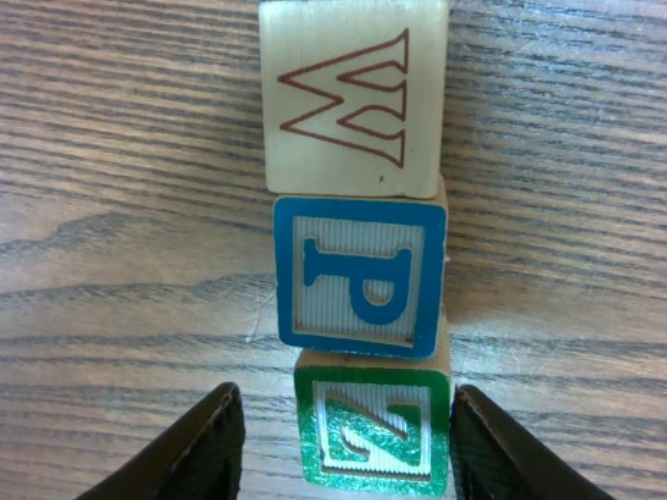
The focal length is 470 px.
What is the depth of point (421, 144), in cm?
7.4
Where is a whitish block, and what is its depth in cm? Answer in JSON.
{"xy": [353, 51], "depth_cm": 7.2}
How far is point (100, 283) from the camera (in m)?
0.129
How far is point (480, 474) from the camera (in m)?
0.077
